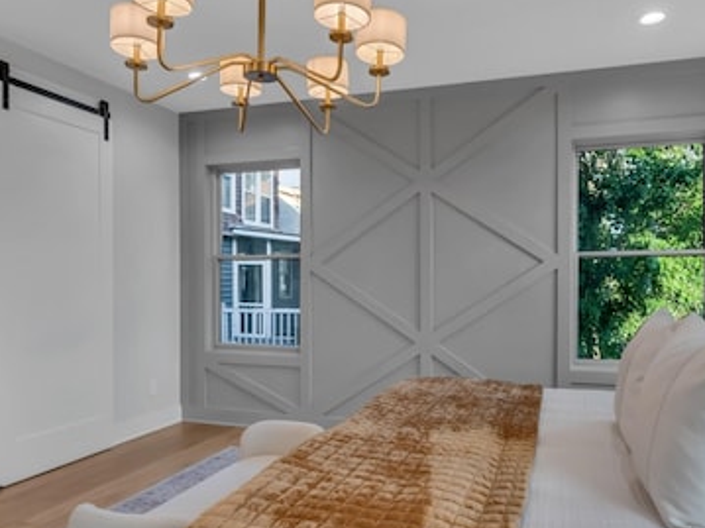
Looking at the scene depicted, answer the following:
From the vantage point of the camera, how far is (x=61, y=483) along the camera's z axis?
3.36 metres

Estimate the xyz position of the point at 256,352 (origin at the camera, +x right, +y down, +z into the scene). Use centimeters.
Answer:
(-79, 74, 466)

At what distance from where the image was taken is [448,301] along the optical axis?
405cm

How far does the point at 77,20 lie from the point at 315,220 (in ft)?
6.55

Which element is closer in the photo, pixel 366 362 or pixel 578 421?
pixel 578 421

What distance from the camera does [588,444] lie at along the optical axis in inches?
67.7

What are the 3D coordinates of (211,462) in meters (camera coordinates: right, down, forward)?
(-0.92, 1.31, 3.68)

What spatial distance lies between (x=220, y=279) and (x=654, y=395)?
407 centimetres

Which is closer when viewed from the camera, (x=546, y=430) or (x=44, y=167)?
(x=546, y=430)

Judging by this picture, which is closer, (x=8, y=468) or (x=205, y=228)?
(x=8, y=468)

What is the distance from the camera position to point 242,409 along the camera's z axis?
4653 mm

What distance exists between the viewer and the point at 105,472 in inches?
140

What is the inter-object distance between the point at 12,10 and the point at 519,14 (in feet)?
8.80

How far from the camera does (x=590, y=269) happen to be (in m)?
3.87

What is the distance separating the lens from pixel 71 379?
3.79m

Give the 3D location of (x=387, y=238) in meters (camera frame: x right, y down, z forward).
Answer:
(0.27, -0.19, 4.22)

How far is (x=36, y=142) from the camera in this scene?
142 inches

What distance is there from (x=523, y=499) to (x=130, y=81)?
13.1 ft

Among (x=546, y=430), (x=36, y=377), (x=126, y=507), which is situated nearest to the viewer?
(x=546, y=430)

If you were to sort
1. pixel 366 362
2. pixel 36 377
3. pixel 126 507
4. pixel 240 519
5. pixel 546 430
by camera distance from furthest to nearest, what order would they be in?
pixel 366 362 → pixel 36 377 → pixel 126 507 → pixel 546 430 → pixel 240 519

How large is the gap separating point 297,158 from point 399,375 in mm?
1903

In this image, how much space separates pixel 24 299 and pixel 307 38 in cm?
232

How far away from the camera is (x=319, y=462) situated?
1.48 metres
